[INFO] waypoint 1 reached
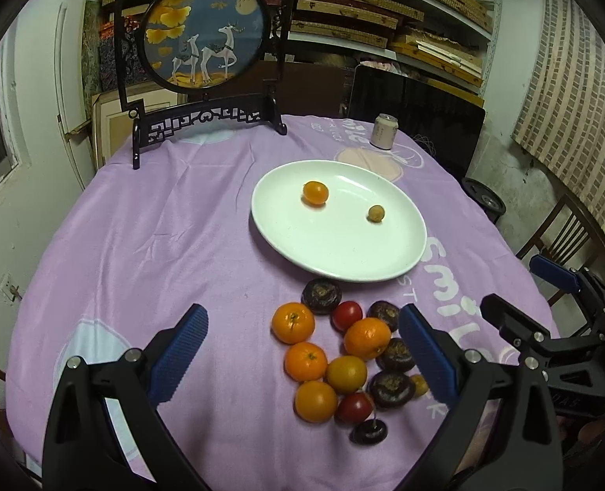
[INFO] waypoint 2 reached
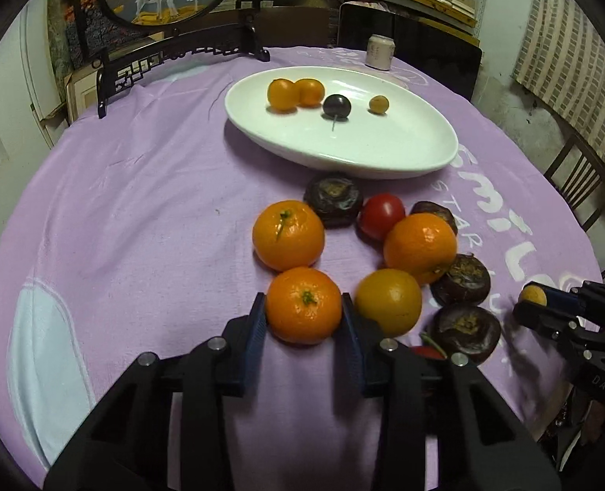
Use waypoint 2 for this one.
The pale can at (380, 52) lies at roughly 16 inches from the camera.
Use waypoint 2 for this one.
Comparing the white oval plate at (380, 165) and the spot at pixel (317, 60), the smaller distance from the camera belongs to the white oval plate at (380, 165).
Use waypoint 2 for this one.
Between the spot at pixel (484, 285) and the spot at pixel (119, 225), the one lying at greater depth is the spot at pixel (119, 225).
